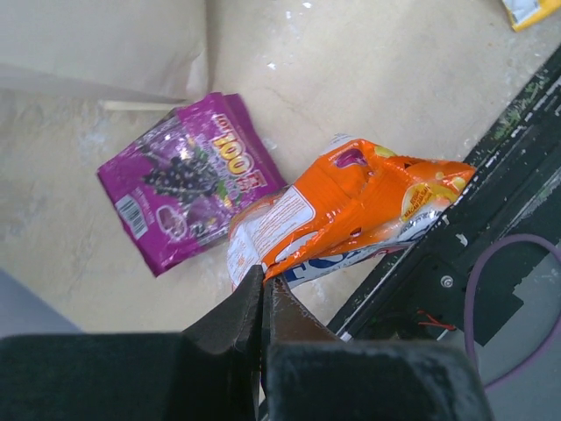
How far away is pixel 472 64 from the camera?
347 millimetres

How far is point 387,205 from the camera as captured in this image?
139 mm

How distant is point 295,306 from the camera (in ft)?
0.312

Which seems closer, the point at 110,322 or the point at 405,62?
the point at 405,62

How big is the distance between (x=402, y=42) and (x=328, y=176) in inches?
10.87

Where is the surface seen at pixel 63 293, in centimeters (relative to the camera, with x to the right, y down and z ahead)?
(-29.0, 10.5, 44.2)

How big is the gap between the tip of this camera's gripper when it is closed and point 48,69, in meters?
0.217

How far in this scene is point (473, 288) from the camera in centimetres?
36.7

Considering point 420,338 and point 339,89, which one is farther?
point 339,89

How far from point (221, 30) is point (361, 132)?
19.0 cm

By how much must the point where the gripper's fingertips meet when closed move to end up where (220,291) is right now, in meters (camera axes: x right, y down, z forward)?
(-0.070, 0.070, 0.267)

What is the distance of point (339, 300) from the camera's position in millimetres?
399

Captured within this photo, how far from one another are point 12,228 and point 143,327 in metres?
0.213

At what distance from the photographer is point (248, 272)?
0.130m

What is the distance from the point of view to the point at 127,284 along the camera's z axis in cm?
42.8

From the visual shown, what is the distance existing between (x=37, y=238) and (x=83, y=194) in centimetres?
9.1

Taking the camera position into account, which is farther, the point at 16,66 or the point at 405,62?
the point at 405,62

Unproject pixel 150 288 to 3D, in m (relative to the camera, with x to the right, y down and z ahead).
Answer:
(-0.169, 0.095, 0.425)

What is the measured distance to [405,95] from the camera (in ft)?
1.176

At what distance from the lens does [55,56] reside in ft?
0.757

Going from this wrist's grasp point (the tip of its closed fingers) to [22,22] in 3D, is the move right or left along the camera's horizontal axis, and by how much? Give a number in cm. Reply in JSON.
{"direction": "left", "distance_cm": 15.0}

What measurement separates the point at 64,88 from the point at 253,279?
0.249m

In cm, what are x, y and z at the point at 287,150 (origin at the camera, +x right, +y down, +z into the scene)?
(0.3, -7.0, 38.1)

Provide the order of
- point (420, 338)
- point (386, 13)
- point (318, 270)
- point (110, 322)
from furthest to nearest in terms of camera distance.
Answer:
point (110, 322)
point (386, 13)
point (318, 270)
point (420, 338)

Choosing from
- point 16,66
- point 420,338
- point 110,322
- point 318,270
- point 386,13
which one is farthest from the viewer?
point 110,322

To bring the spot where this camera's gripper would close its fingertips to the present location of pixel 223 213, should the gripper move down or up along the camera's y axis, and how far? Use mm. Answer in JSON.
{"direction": "up", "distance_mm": 25}

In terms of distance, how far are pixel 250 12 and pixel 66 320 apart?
1.466ft
